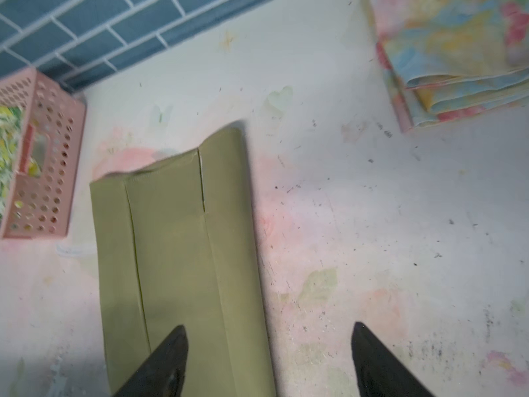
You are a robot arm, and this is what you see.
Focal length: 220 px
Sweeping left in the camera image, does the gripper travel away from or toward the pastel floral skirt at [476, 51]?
away from
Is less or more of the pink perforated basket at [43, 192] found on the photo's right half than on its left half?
less
